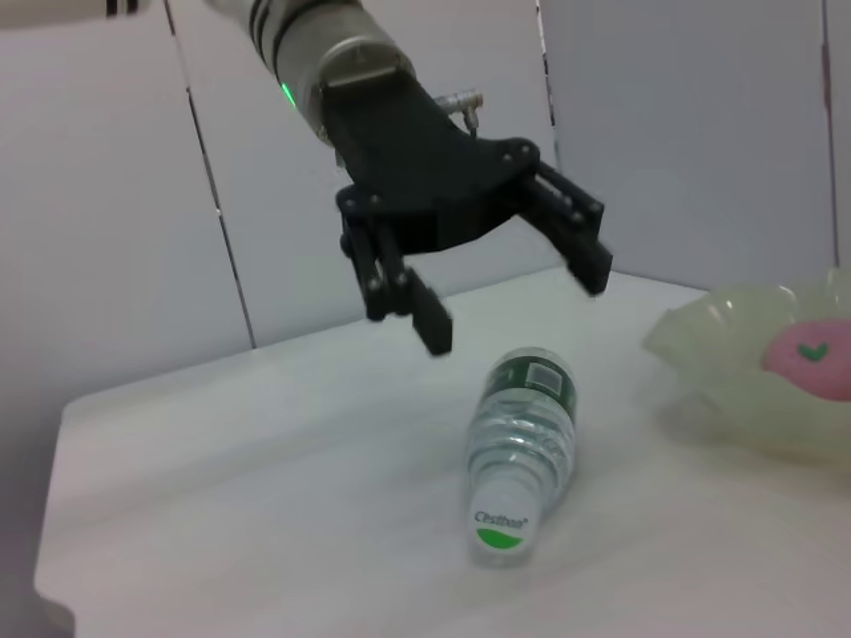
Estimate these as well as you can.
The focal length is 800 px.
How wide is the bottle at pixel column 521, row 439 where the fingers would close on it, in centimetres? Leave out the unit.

5.8

